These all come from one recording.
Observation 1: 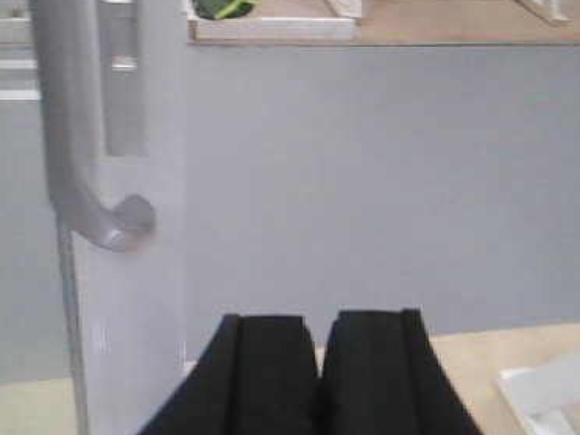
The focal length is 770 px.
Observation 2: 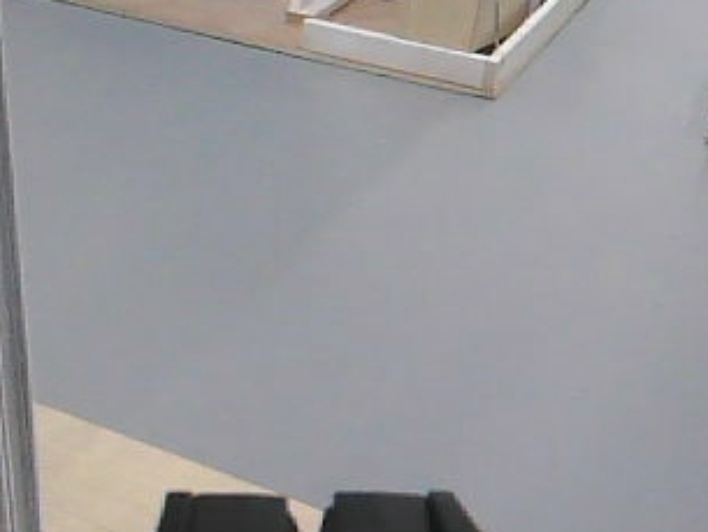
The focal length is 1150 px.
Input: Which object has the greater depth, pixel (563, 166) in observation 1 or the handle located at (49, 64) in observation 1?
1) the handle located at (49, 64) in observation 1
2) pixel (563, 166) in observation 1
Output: 2)
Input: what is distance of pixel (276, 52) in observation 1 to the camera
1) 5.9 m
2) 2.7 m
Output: 2)
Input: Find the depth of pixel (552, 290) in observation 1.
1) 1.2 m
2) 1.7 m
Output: 2)
